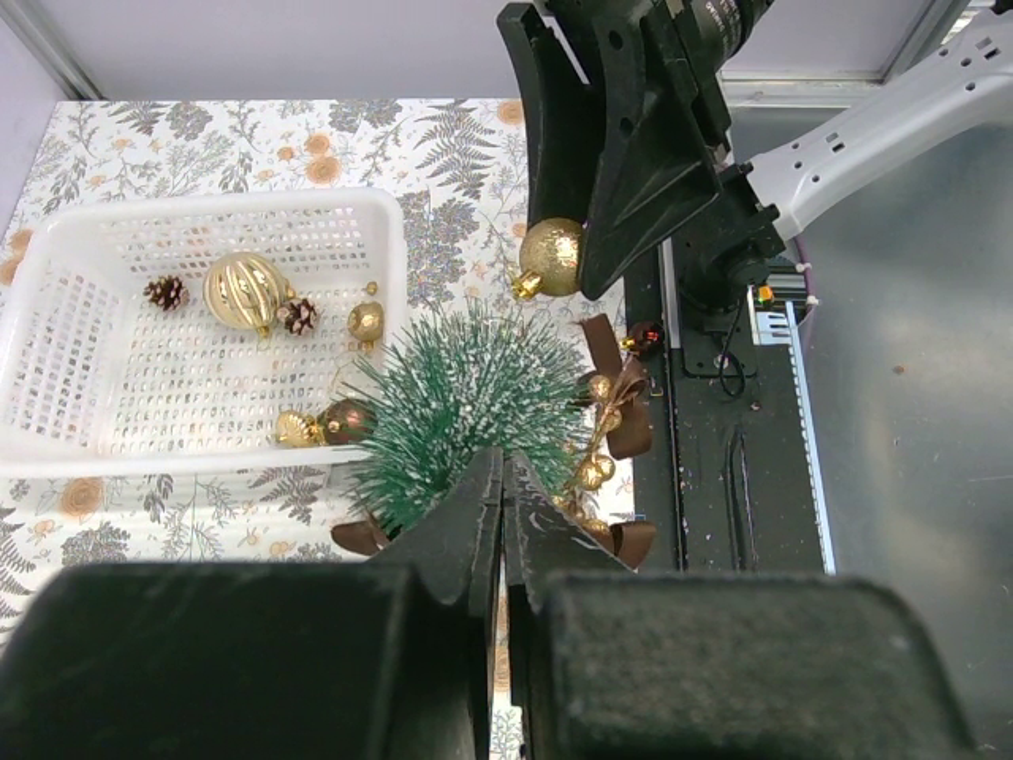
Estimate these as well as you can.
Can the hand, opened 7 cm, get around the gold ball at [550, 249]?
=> Yes.
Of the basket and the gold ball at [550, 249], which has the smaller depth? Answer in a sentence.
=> The gold ball is the nearer one.
